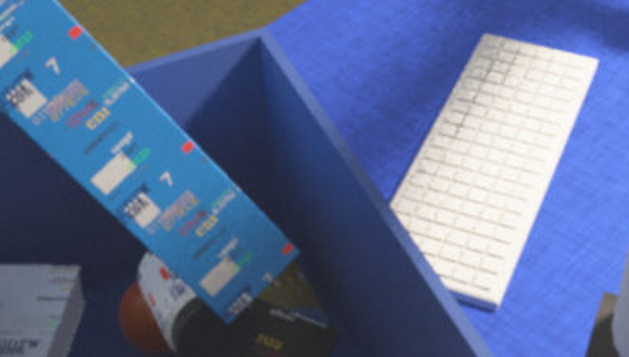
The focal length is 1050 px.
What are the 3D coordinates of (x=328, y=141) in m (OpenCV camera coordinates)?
(0.011, -0.026, 0.752)

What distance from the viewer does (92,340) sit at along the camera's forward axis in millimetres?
908

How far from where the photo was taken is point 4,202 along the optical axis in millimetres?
843

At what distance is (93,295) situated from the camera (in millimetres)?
942

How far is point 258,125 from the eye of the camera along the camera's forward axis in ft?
2.95

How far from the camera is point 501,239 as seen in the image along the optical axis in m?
0.94

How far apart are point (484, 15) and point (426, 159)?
0.27 m

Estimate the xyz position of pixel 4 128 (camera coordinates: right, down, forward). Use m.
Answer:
(-0.227, -0.037, 0.798)

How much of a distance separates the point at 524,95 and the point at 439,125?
100 mm

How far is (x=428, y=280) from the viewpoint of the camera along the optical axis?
651 mm

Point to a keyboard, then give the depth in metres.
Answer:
[492,164], 1.007 metres

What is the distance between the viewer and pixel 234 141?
0.90 m

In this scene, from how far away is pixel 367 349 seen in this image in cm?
84.7
